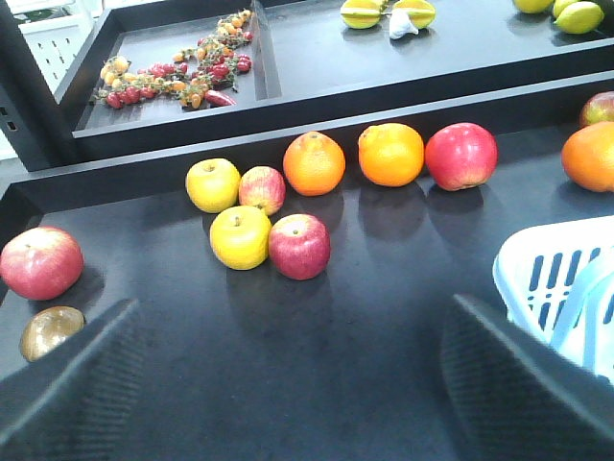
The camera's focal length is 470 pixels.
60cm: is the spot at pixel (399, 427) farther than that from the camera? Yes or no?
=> No.
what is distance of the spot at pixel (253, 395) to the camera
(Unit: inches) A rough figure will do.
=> Maybe 19in.
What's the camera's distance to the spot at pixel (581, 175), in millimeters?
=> Approximately 613mm.
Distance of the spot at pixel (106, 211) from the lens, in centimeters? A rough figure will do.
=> 75cm from the camera.
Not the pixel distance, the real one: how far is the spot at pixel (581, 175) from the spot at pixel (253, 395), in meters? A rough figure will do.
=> Roughly 0.49m in a straight line.
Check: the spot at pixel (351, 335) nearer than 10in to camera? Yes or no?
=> No.
